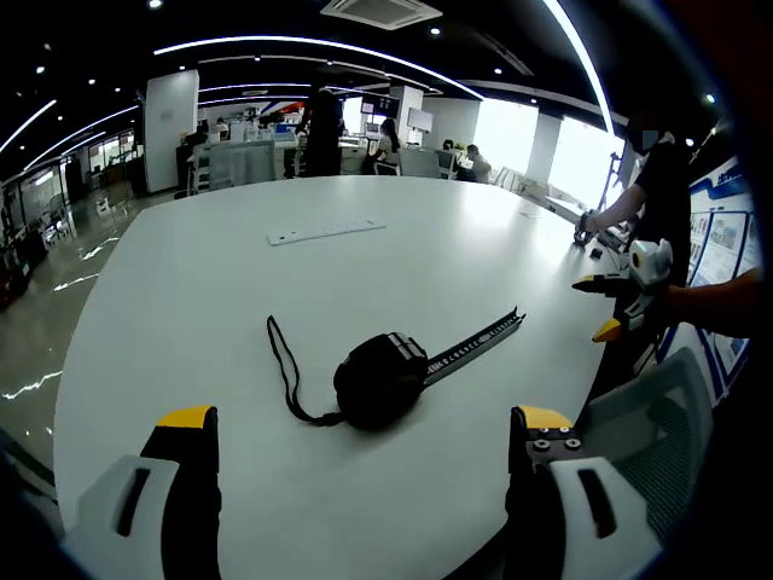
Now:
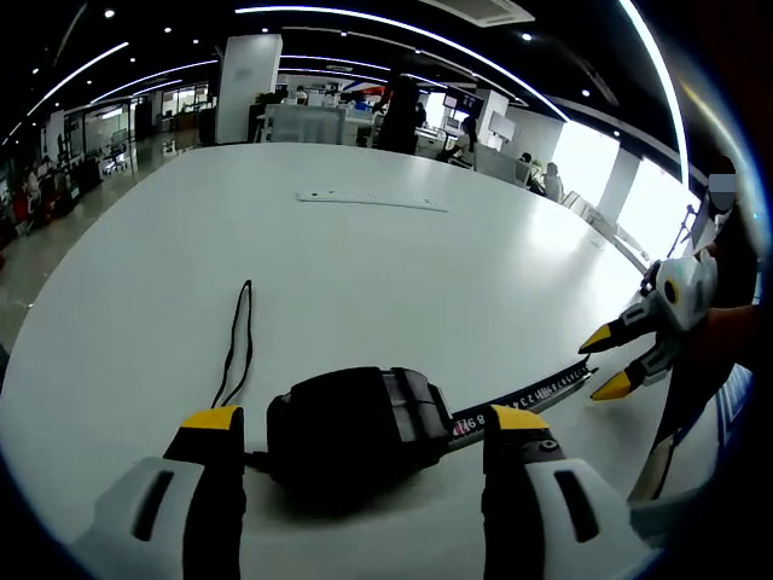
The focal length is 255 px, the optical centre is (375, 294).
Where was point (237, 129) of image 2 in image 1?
[167, 175]
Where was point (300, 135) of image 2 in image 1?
[230, 171]
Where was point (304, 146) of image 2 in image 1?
[249, 189]
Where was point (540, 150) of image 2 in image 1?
[461, 133]
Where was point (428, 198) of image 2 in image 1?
[369, 218]
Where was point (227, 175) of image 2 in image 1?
[197, 232]
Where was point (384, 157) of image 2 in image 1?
[322, 184]
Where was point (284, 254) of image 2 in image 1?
[282, 291]
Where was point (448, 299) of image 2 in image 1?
[405, 295]
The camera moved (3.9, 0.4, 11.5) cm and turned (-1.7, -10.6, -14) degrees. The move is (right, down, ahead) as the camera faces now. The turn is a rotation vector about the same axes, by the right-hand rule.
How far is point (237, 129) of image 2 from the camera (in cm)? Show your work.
Same point in image 1: (167, 175)
Lens distortion: too large to triangulate
Estimated depth ≈ 372.8 cm
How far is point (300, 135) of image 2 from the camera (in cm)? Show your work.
Same point in image 1: (230, 171)
Lens distortion: too large to triangulate
Estimated depth ≈ 127.9 cm
